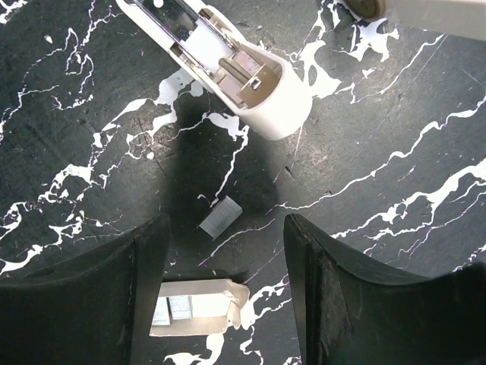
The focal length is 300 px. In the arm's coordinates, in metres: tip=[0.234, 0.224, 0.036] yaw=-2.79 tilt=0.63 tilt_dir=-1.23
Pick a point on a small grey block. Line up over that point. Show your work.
Small grey block: at (225, 213)
Spot straight below the gripper: (228, 205)
Error right in the picture ≈ -0.002 m
Error up in the picture ≈ -0.005 m
Picture right, in the arm's axes = (cos(yaw), sin(yaw)) = (cos(-2.79), sin(-2.79)) = (-0.939, -0.344)
Picture up, in the arm's axes = (-sin(yaw), cos(yaw)) = (0.344, -0.939)
Move = error right × picture right + error up × picture up = -0.002 × (-0.939, -0.344) + (-0.005) × (0.344, -0.939) = (0.000, 0.005) m
Goal = tip + move = (0.234, 0.224) + (0.000, 0.005) = (0.234, 0.229) m
Length of the move = √(0.000² + 0.005²) = 0.005 m
Lined up before moving (within 0.02 m)? 0.005 < 0.02, so yes
